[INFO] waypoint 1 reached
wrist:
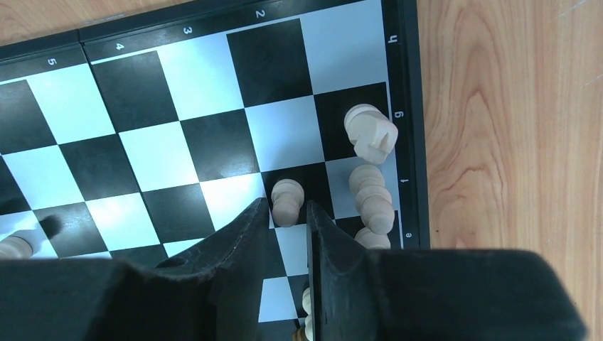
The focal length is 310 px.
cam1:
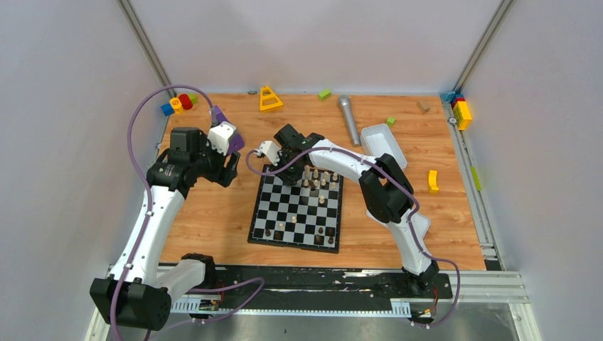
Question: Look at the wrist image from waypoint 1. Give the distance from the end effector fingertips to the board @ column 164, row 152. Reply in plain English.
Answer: The board @ column 164, row 152 is 6.5 centimetres away.

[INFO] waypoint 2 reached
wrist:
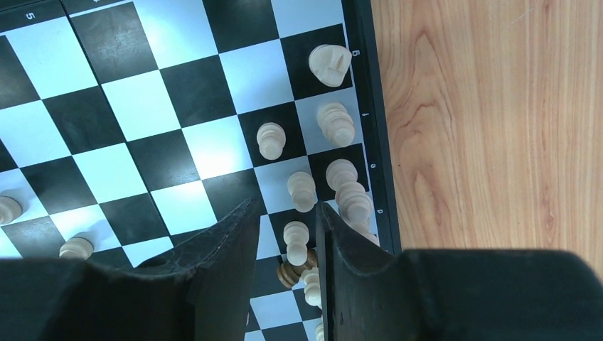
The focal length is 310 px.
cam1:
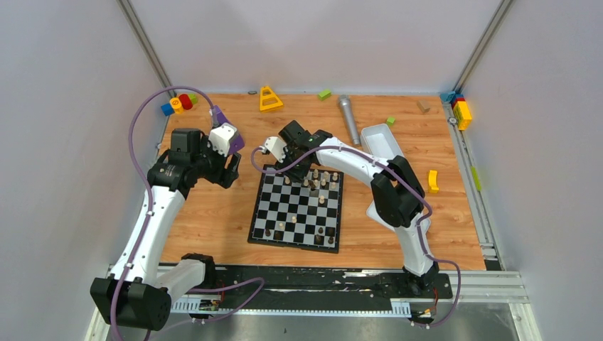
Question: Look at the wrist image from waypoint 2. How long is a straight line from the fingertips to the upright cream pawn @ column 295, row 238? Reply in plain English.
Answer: That's about 3.9 centimetres.

